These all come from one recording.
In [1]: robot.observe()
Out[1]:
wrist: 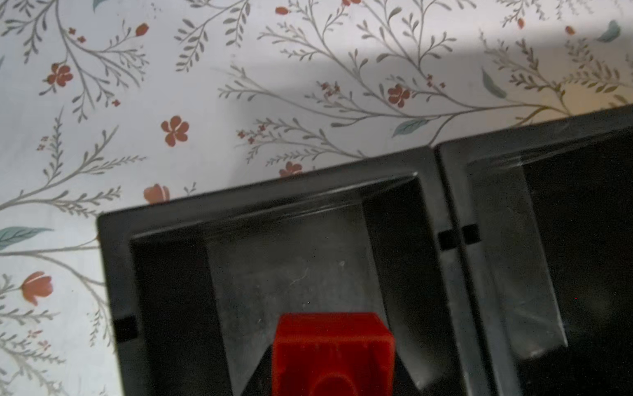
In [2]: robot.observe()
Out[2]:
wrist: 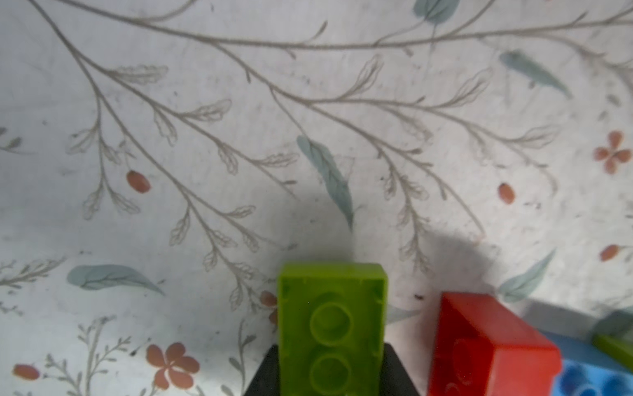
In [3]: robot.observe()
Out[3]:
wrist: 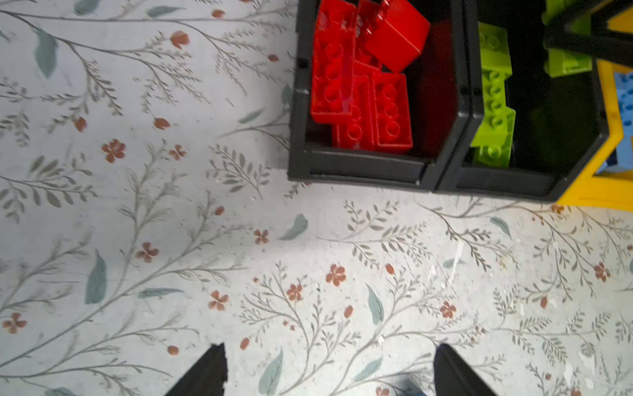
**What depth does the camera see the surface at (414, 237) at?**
0.246m.

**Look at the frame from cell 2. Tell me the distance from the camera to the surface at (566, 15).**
0.091m.

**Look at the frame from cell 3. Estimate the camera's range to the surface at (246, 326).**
0.212m.

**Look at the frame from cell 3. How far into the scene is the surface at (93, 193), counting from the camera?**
0.214m.

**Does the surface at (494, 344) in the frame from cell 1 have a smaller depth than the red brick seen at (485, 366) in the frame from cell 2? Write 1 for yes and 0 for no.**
0

